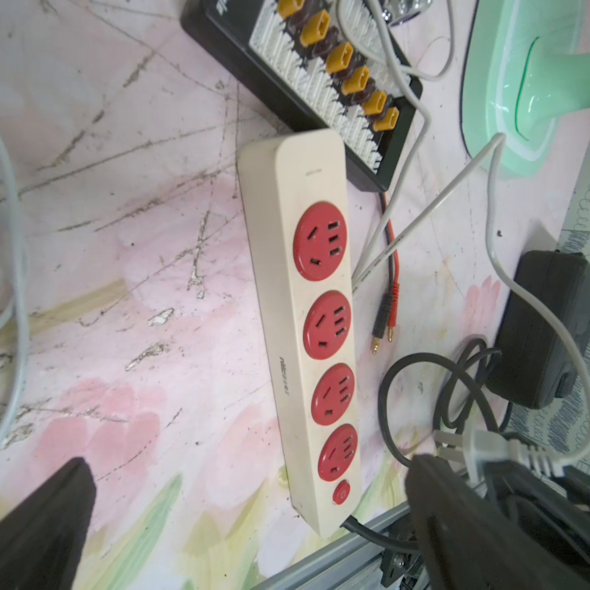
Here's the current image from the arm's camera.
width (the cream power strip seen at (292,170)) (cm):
5.1
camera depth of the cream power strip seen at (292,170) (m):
0.146
